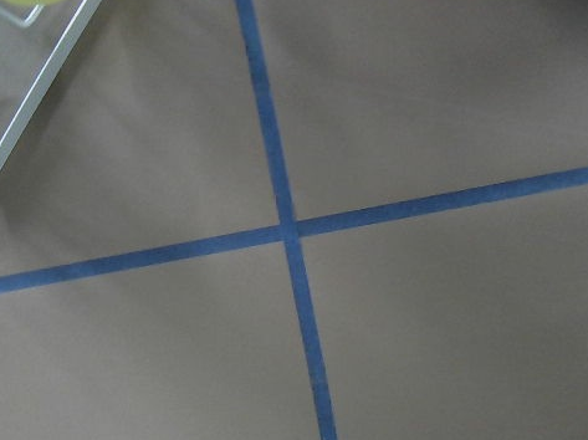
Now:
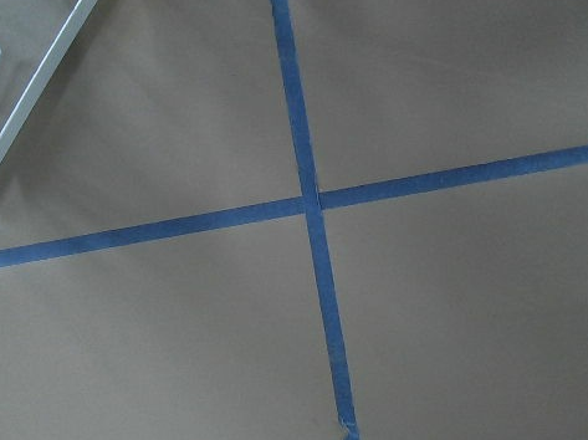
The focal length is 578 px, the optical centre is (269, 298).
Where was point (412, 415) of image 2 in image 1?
[390, 435]
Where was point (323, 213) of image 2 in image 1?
[301, 240]
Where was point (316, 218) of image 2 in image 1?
[294, 245]
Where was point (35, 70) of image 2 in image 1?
[18, 106]
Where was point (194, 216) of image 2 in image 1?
[175, 245]
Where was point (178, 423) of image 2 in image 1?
out of view
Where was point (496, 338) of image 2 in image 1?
[470, 359]
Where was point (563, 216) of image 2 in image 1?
[532, 241]
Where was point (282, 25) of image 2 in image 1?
[257, 60]
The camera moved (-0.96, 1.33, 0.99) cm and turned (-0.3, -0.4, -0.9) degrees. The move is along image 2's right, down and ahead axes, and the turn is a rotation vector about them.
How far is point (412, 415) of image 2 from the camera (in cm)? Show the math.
Same point in image 1: (390, 435)
Lens distortion: small
Without the rotation = (390, 435) rotated by (0.3, 0.4, 0.9) degrees = (392, 434)
Shift in x = 392 - 412 = -20 px
Pixels from centre = 392 - 269 = 123 px
Depth = (focal length * move right - pixels from centre * move ahead) / shift = (578 * (-0.96) - 123 * 0.99) / (-20) = (-554.88 - 121.77) / (-20) = -676.65 / (-20) = 33.8 cm
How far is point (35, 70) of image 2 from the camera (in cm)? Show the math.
Same point in image 1: (18, 106)
Lens distortion: small
Without the rotation = (18, 106) rotated by (0.3, 0.4, 0.9) degrees = (25, 99)
Shift in y = 99 - 70 = 29 px
Pixels from centre = 99 - 298 = -199 px
Depth = (focal length * move down - pixels from centre * move ahead) / shift = (578 * 1.33 - (-199) * 0.99) / 29 = (768.74 - (-197.01)) / 29 = 965.75 / 29 = 33.3 cm
